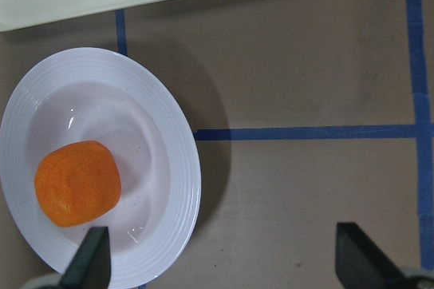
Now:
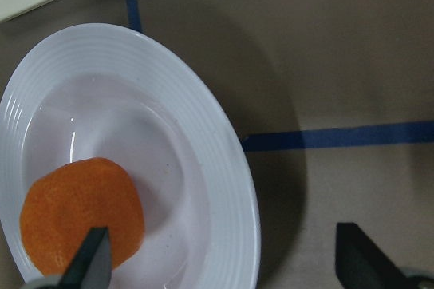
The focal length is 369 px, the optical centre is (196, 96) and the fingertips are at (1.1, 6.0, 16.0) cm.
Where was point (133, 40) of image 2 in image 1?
[124, 62]
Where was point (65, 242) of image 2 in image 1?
[72, 194]
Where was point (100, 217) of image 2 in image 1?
[97, 180]
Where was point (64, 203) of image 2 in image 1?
[72, 170]
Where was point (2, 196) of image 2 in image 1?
[5, 167]
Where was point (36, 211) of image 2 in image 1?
[51, 174]
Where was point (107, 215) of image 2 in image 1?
[101, 179]
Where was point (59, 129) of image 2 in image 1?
[58, 118]
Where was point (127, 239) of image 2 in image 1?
[112, 195]
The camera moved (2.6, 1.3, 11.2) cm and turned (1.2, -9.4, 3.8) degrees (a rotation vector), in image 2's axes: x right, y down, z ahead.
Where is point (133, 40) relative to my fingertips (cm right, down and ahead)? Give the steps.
Same point in image 1: (124, 62)
Lens distortion: small
Corrected for the turn = (124, 62) rotated by (-1.2, 9.4, -3.8) degrees = (184, 73)
Parallax in x = 184 - 133 = 51 px
Pixels from centre = 184 - 196 = -12 px
Depth = (focal length * move right - pixels from centre * move ahead) / parallax = (369 * 2.6 - (-12) * 11.2) / 51 = (959.4 - (-134.4)) / 51 = 1093.8 / 51 = 21.4 cm
Right of the camera = (x - centre x) * depth / focal length = (133 - 196) * 21.4 / 369 = -3.7 cm
Down from the camera = (y - centre y) * depth / focal length = (40 - 96) * 21.4 / 369 = -3.2 cm
From the fingertips = (right, down, depth) - fingertips = (-3.7, -3.2, 21.4) - (1.1, 6.0, 16.0) = (-4.8, -9.2, 5.4) cm
Would closing now pinch that exact spot? no
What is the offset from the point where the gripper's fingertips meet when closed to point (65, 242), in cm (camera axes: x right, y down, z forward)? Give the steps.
Same point in image 1: (72, 194)
Lens distortion: small
Corrected for the turn = (72, 194) rotated by (-1.2, 9.4, -3.8) degrees = (143, 204)
Parallax in x = 143 - 65 = 78 px
Pixels from centre = 143 - 196 = -53 px
Depth = (focal length * move right - pixels from centre * move ahead) / parallax = (369 * 2.6 - (-53) * 11.2) / 78 = (959.4 - (-593.6)) / 78 = 1553 / 78 = 19.9 cm
Right of the camera = (x - centre x) * depth / focal length = (65 - 196) * 19.9 / 369 = -7.1 cm
Down from the camera = (y - centre y) * depth / focal length = (242 - 96) * 19.9 / 369 = 7.9 cm
From the fingertips = (right, down, depth) - fingertips = (-7.1, 7.9, 19.9) - (1.1, 6.0, 16.0) = (-8.2, 1.9, 3.9) cm
Would closing now pinch that exact spot? no
